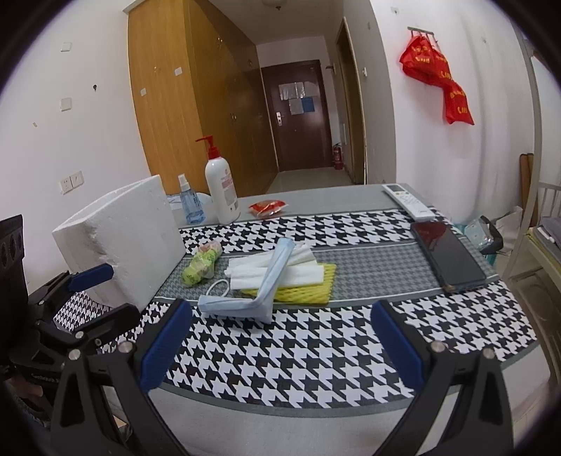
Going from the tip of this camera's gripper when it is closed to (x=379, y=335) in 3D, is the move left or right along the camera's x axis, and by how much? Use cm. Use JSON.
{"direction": "right", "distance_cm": 4.9}

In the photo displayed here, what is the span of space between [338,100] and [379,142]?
76.69 inches

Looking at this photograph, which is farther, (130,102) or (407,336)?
(130,102)

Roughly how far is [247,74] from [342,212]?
2.912 metres

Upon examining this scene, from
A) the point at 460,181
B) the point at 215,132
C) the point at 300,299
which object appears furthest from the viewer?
the point at 215,132

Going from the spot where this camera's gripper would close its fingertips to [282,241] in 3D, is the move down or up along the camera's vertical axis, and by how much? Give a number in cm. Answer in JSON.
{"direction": "up", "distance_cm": 3.3}

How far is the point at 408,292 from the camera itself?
0.731 feet

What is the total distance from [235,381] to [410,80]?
4.984 ft

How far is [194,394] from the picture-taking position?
0.511ft

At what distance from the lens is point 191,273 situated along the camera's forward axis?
0.293 metres

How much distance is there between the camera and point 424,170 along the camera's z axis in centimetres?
112.8

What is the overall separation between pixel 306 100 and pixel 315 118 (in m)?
0.377

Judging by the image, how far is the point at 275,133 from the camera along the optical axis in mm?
3564

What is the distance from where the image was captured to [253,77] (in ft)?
8.329

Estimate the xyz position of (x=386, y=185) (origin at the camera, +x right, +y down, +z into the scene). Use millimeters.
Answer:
(267, -136, 488)

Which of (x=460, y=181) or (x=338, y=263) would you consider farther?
(x=460, y=181)

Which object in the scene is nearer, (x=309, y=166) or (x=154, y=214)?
(x=154, y=214)

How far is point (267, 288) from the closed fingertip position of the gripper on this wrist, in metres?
0.079

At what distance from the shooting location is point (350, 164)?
9.250 feet

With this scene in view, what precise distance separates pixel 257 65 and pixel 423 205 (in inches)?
151.67

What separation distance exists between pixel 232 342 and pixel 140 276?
0.176 metres

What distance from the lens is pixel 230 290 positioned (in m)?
0.283

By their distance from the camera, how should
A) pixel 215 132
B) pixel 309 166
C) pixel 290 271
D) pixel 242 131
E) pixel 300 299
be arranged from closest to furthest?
pixel 300 299 → pixel 290 271 → pixel 215 132 → pixel 242 131 → pixel 309 166

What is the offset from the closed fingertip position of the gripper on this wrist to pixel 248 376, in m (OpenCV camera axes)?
(-0.032, 0.094, 0.044)

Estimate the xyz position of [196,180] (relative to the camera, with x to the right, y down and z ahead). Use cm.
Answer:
(-64.9, -44.7, 152.7)

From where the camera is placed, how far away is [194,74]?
1.122m

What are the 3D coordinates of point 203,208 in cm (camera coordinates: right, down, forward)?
(-22.8, -9.1, 60.6)
